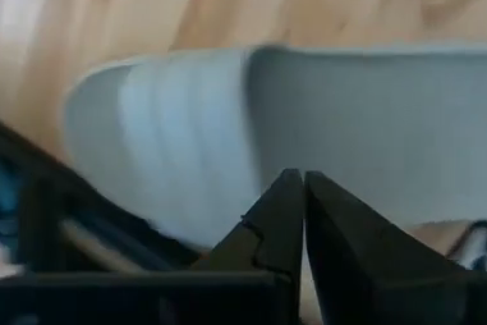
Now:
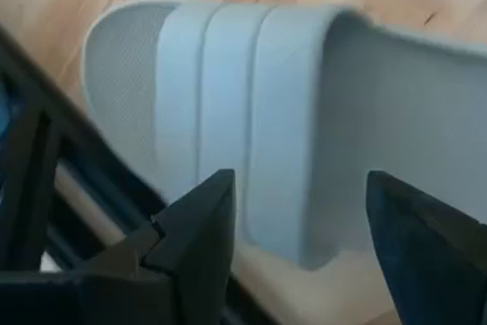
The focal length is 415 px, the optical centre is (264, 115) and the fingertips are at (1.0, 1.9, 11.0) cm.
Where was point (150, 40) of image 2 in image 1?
[117, 97]
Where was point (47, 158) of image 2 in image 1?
[55, 218]
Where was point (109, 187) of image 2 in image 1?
[113, 231]
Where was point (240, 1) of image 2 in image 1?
[183, 47]
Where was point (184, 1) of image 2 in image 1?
[137, 62]
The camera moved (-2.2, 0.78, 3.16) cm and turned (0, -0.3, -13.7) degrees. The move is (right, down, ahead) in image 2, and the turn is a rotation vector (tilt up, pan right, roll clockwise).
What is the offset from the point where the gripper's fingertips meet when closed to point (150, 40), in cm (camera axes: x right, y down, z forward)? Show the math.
Match in image 1: (117, 97)
Lens distortion: small
With the camera's turn undone = (117, 97) rotated by (0, 0.3, 13.7) degrees = (128, 63)
Shift in y = 63 - 40 = 23 px
Pixels from centre = 63 - 115 = -52 px
Depth = (focal length · move down - pixels from centre · move ahead) / shift = (415 · 0.78 - (-52) · 3.16) / 23 = (323.7 - (-164.32)) / 23 = 488.02 / 23 = 21.2 cm
Right of the camera = (x - centre x) · depth / focal length = (150 - 264) · 21.2 / 415 = -5.8 cm
Down from the camera = (y - centre y) · depth / focal length = (40 - 115) · 21.2 / 415 = -3.8 cm
From the fingertips = (right, down, depth) - fingertips = (-5.8, -3.8, 21.2) - (1.0, 1.9, 11.0) = (-6.8, -5.7, 10.2) cm
Would closing now pinch that exact spot? no
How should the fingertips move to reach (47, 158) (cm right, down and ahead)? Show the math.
Match in image 1: (55, 218)
Lens distortion: small
With the camera's turn undone = (55, 218) rotated by (0, 0.3, 13.7) degrees = (39, 166)
Shift in x = 39 - 47 = -8 px, too small to triangulate
Depth ≈ 22.3 cm
Right of the camera = (x - centre x) · depth / focal length = (47 - 264) · 22.3 / 415 = -11.7 cm
Down from the camera = (y - centre y) · depth / focal length = (158 - 115) · 22.3 / 415 = 2.3 cm
From the fingertips = (right, down, depth) - fingertips = (-11.7, 2.3, 22.3) - (1.0, 1.9, 11.0) = (-12.7, 0.4, 11.3) cm
Would closing now pinch that exact spot? no
